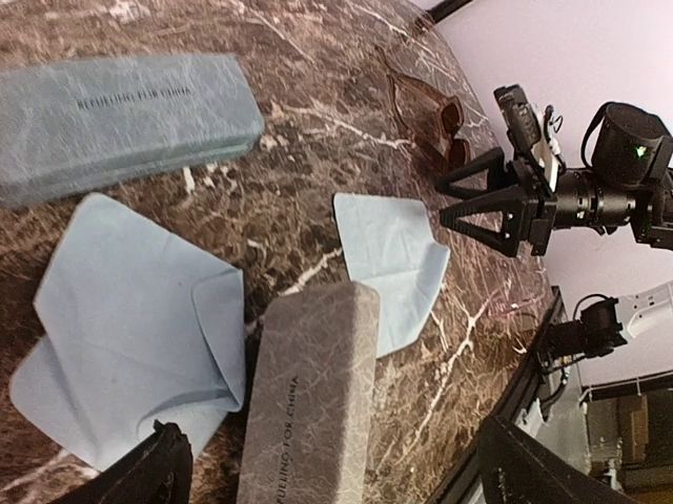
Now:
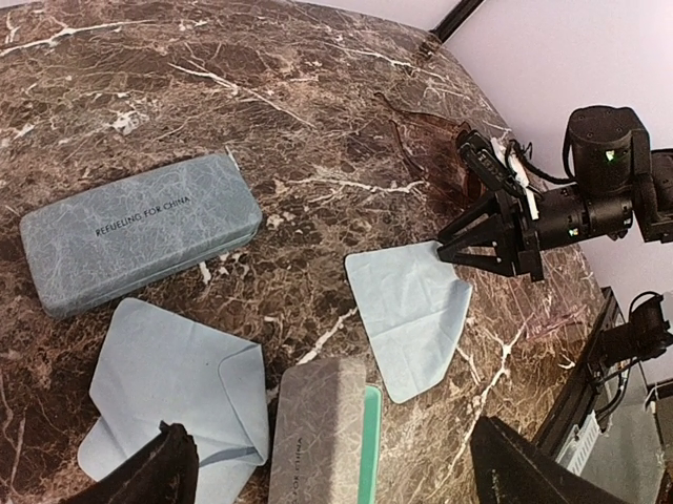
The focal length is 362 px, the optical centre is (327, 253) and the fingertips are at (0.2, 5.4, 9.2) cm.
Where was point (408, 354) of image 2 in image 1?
[386, 307]
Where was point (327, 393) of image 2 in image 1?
[338, 321]
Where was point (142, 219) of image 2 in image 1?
[135, 101]
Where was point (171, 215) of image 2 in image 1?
[169, 103]
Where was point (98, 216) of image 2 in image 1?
[83, 88]
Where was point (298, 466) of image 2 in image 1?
[291, 411]
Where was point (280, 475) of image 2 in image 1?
[262, 422]
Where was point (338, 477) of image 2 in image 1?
[351, 422]
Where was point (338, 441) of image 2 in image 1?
[352, 378]
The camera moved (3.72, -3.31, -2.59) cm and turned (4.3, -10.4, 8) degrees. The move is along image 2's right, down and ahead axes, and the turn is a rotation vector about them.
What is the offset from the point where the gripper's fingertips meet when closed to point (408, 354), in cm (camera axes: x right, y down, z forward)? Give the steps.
Same point in image 1: (386, 307)
Lens distortion: small
Without the rotation = (386, 307) rotated by (-4.3, 10.4, -8) degrees = (467, 324)
Disparity in x = 467 − 408 = 59 px
Pixels from centre = 467 − 327 = 140 px
Depth = (focal length × move right − pixels from centre × move ahead) ÷ disparity = (362 × 3.72 − 140 × (-2.59)) ÷ 59 = (1346.64 − (-362.6)) ÷ 59 = 1709.24 ÷ 59 = 29.0 cm
Right of the camera ≈ 6.8 cm
Down from the camera ≈ 8.5 cm
From the fingertips = (right, down, depth) − fingertips = (6.8, 8.5, 29.0) − (0.2, 5.4, 9.2) = (6.6, 3.1, 19.8) cm
Would the fingertips close on that exact spot? no
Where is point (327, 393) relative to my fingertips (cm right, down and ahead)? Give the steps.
Same point in image 1: (338, 321)
Lens distortion: small
Without the rotation = (338, 321) rotated by (-4.3, 10.4, -8) degrees = (417, 345)
Disparity in x = 417 − 327 = 90 px
Pixels from centre = 417 − 327 = 90 px
Depth = (focal length × move right − pixels from centre × move ahead) ÷ disparity = (362 × 3.72 − 90 × (-2.59)) ÷ 90 = (1346.64 − (-233.1)) ÷ 90 = 1579.74 ÷ 90 = 17.6 cm
Right of the camera ≈ 0.0 cm
Down from the camera ≈ 7.2 cm
From the fingertips = (right, down, depth) − fingertips = (0.0, 7.2, 17.6) − (0.2, 5.4, 9.2) = (-0.2, 1.8, 8.4) cm
Would the fingertips close on that exact spot? no
